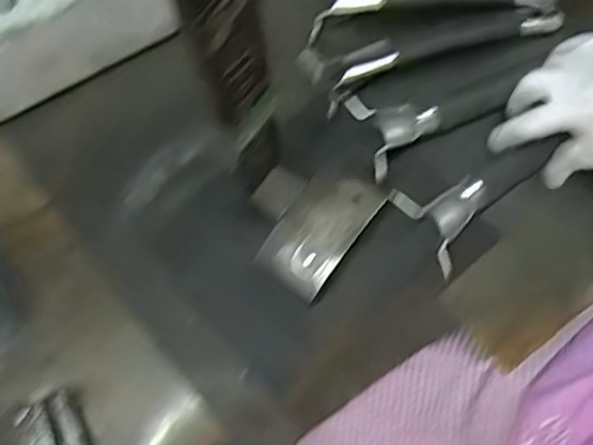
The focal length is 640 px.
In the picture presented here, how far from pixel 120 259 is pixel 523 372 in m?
0.32

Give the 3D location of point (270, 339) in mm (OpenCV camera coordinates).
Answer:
(-19, 88, 479)

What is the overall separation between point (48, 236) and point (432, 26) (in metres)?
0.36

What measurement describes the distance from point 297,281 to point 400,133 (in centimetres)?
14.4

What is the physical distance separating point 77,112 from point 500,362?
385 millimetres

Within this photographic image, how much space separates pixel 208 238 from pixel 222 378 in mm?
110

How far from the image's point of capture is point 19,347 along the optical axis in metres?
0.47

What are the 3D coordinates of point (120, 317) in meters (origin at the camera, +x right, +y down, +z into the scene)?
(-0.132, 0.071, 0.482)

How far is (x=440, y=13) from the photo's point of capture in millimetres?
529

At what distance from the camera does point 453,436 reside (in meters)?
0.49

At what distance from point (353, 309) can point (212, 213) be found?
5.40 inches

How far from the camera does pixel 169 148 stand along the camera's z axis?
1.727 ft

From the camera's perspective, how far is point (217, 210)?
1.695 ft

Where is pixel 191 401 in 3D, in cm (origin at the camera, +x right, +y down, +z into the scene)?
(-7.6, 13.0, 46.6)

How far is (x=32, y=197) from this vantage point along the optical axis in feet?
1.71

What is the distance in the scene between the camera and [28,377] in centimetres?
47.6

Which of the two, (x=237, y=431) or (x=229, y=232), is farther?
(x=229, y=232)

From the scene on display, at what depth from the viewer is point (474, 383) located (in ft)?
1.58

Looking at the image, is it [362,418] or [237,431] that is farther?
[362,418]

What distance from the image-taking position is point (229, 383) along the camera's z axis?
18.52 inches
